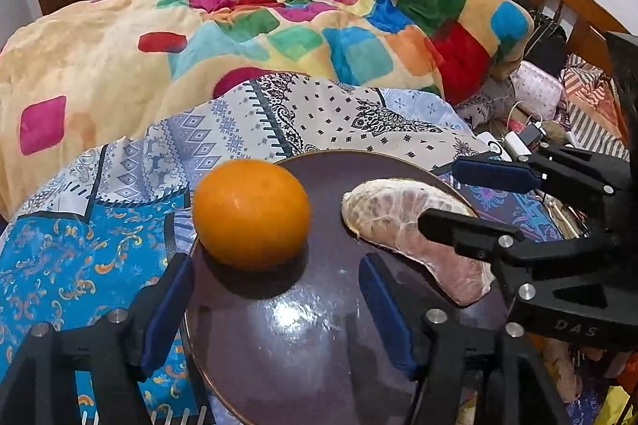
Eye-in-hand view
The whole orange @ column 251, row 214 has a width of 6.1 cm.
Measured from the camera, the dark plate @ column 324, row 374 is 12.7 cm away.
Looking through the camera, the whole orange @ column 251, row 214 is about 13.5 cm away.
